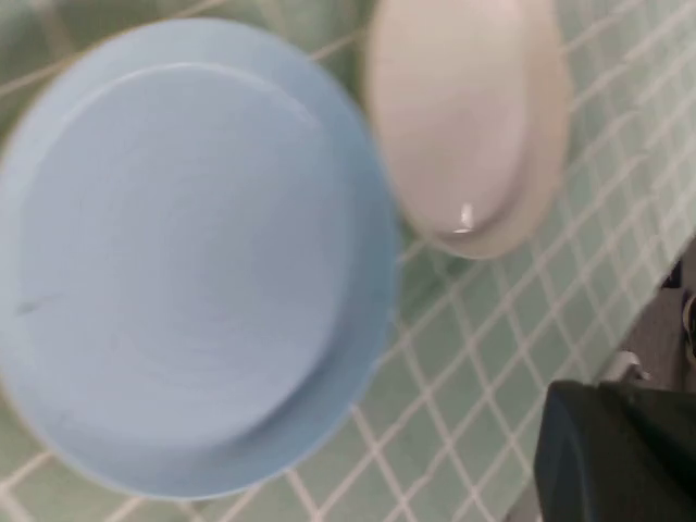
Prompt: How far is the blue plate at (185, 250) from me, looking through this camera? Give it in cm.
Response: Somewhere near 30.0 cm.

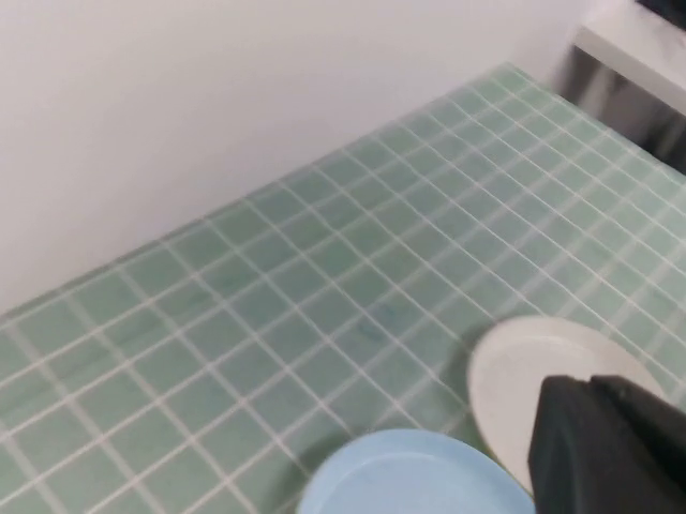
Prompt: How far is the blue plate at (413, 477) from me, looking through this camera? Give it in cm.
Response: Somewhere near 48.1 cm.

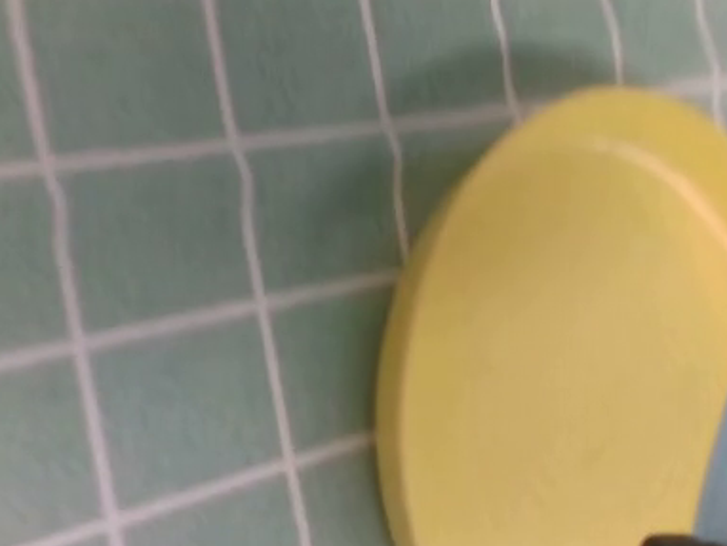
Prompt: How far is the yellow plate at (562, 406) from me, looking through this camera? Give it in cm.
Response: Somewhere near 34.9 cm.

